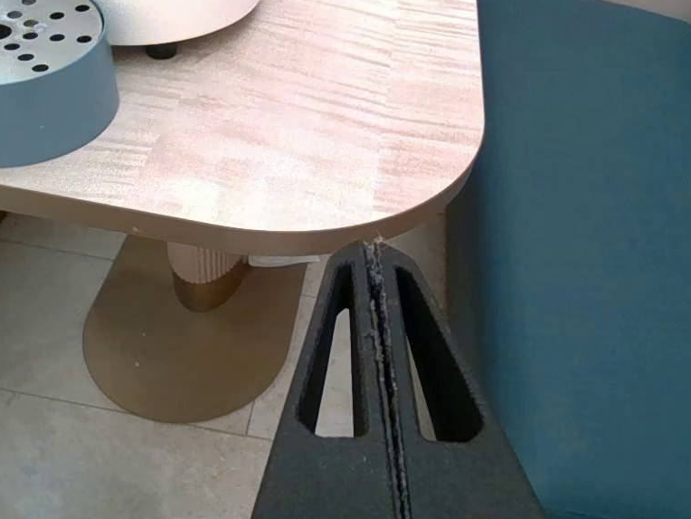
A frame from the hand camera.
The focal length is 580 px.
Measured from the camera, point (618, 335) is 26.4 inches away.
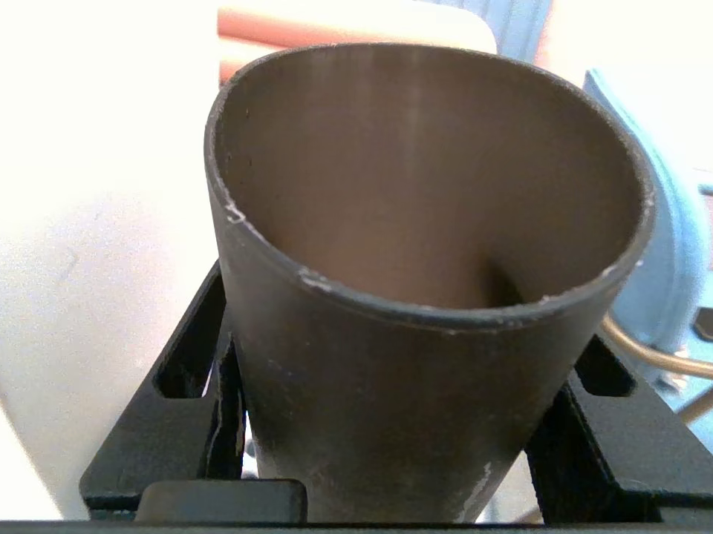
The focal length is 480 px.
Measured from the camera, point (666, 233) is 23.2 inches away.
